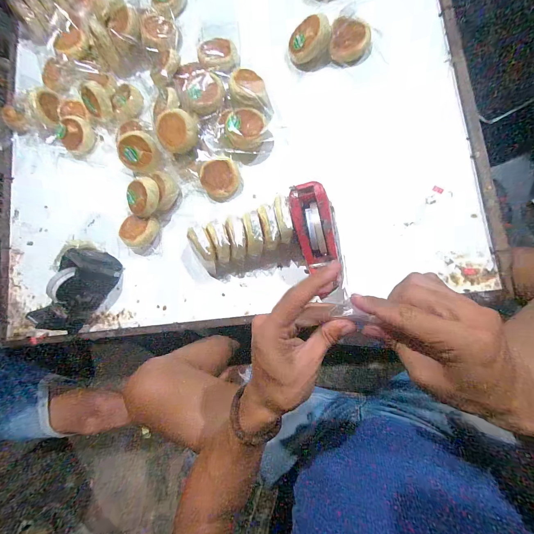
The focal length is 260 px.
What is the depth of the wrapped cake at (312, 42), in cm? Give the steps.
Edges: (309, 15), (309, 70)
Actual size ≈ 12.7 cm
Apparent size = 70 − 15 = 55 px
Depth = focal length × actual size ÷ apparent size = 260 × 12.7 ÷ 55 = 60.0 cm
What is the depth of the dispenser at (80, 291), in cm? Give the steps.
Edges: (100, 250), (53, 331)
Actual size ≈ 22.0 cm
Apparent size = √((100 − 53)² + (331 − 250)²) = 94 px
Depth = focal length × actual size ÷ apparent size = 260 × 22.0 ÷ 94 = 60.9 cm
